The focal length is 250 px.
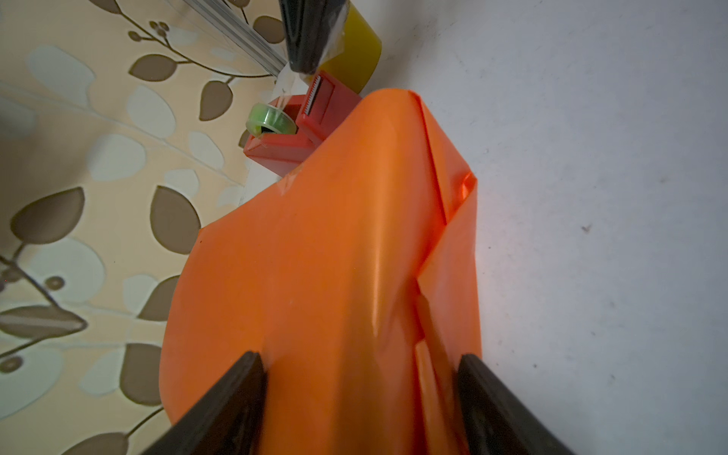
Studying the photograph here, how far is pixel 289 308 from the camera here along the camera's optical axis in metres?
0.10

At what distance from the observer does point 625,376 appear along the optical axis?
8.4cm

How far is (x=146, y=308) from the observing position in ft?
1.28

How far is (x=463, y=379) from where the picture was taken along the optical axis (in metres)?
0.08

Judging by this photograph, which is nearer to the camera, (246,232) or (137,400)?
(246,232)

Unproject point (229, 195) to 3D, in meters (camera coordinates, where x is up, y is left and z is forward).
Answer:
(0.062, 0.271, 0.516)

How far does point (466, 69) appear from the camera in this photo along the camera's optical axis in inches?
7.10

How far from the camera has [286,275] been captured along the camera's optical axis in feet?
0.35

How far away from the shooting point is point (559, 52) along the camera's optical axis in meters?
0.14

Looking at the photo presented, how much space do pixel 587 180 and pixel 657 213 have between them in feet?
0.08

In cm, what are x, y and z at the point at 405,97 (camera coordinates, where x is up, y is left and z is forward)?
(4.5, -1.6, 9.3)

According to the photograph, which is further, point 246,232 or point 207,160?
point 207,160

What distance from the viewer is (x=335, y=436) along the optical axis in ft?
0.21

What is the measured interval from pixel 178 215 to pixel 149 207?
41 millimetres

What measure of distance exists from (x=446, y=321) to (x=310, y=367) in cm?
4.3

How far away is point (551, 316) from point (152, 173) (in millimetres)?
559

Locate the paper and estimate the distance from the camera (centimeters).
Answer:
(334,256), 8.5 centimeters

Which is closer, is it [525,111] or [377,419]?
[377,419]
